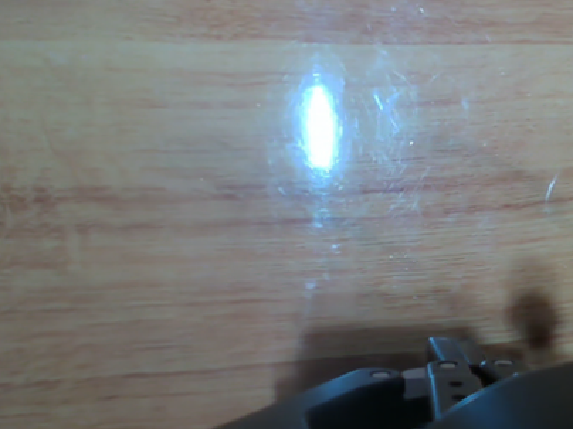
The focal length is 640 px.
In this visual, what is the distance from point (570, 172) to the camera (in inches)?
13.95

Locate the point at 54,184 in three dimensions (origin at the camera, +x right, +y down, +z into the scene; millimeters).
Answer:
(-129, -17, 373)

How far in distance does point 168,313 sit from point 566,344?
22.6 centimetres

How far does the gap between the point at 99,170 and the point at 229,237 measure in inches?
3.20

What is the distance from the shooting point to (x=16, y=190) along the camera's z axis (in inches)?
14.72

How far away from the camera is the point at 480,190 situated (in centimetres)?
35.8

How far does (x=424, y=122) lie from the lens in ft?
1.180

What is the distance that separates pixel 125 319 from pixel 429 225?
17.8 centimetres

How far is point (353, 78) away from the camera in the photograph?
36.2 cm

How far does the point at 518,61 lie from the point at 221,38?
16.9 cm

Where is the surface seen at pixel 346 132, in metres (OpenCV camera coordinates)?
(0.034, -0.047, 0.362)

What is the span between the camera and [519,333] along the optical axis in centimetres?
35.6

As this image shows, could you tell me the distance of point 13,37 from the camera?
37.5cm

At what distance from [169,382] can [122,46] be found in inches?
7.53

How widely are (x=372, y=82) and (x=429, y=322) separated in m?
0.140

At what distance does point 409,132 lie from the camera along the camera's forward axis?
360 mm

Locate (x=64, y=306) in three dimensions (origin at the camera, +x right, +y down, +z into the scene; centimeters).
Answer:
(-12.3, 5.1, 37.1)

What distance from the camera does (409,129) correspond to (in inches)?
14.18
